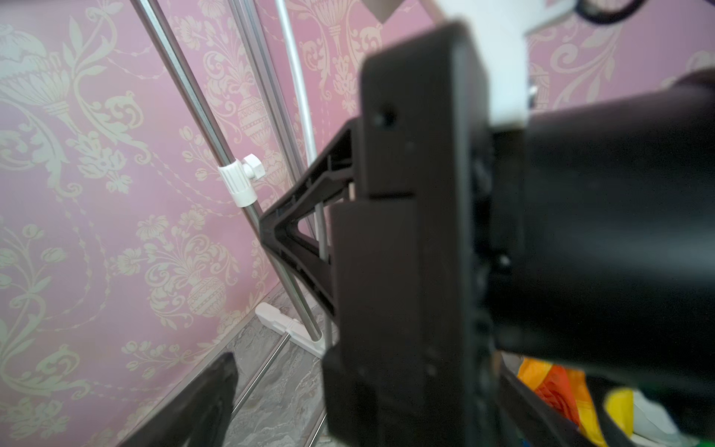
1. Can you tell how far the surface at (x=147, y=83) is from the camera? A rough figure will do.
41 centimetres
2. Can you tell how far the surface at (x=279, y=383) is from the camera? A rough figure will do.
50 centimetres
3. Can you tell how far the surface at (x=121, y=105) is from the camera? A rough figure will do.
39 centimetres
4. Can you tell how far the surface at (x=69, y=98) is from the camera? A rough figure will do.
35 centimetres
5. Can you tell how far the surface at (x=85, y=381) is from the camera? A rough figure will do.
43 centimetres
6. Can you tell how far the surface at (x=546, y=400) is from the camera? A rough figure will do.
25 centimetres
7. Depth estimate for the surface at (x=165, y=242), please. A rough figure will do.
48 centimetres
